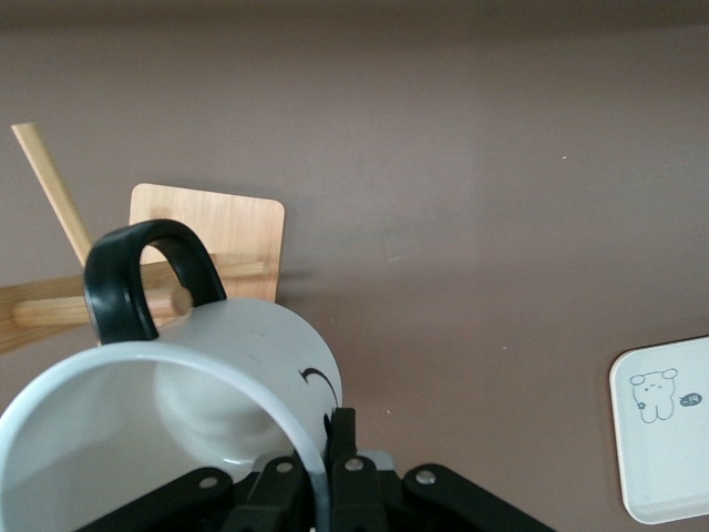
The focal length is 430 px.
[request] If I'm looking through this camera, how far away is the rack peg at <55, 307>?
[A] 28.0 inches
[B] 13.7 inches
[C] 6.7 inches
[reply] [C]
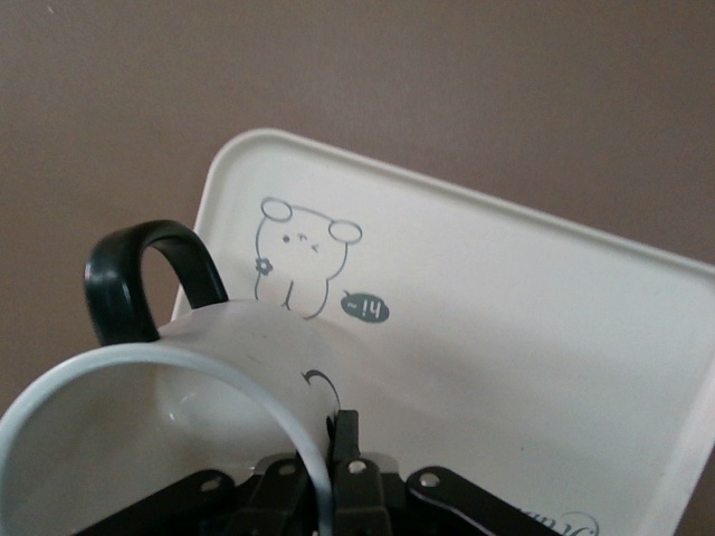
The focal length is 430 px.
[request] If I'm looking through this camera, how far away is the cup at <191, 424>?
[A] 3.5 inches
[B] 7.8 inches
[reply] [B]
